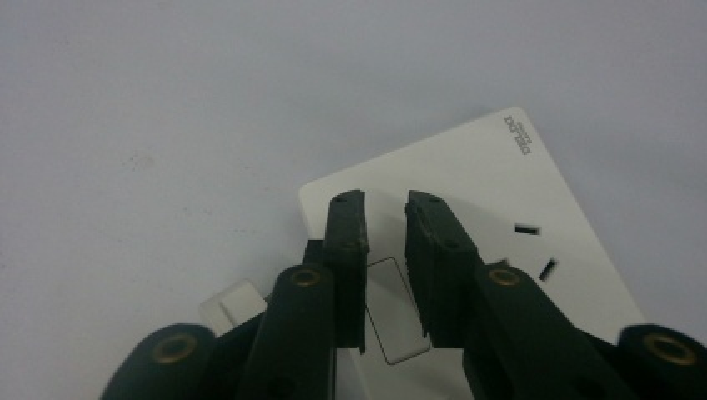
Query: Answer this for the image: the white power strip at <501, 192> closer to the camera than the spot at pixel <162, 69>? Reply YES or NO.
Result: YES
Query: Please compare the spot at pixel <89, 49> and the spot at pixel <292, 304> and say which is nearer to the camera.
Result: spot at pixel <292, 304>
Query: Judging by depth only, is the spot at pixel <260, 149> nearer to the viewer than the spot at pixel <225, 320>? Reply YES or NO.
Result: NO
Query: From where the camera stands, is the spot at pixel <564, 45> or the spot at pixel <477, 170> closer?
Result: spot at pixel <477, 170>
Query: What's the straight distance from the white power strip at <501, 192> over to the spot at pixel <260, 149> in centimeters?
Result: 9.7
Query: Please determine how far apart the spot at pixel <477, 170> and the spot at pixel <89, 49> are. Use centimeters.
Result: 18.8
Query: Measure the spot at pixel <225, 320> to the spot at pixel <564, 45>, straight line. Use centimeters.
Result: 17.4
Query: What's the 3D distance the spot at pixel <162, 69> to the spot at pixel <292, 304> in centimeters?
Result: 15.3
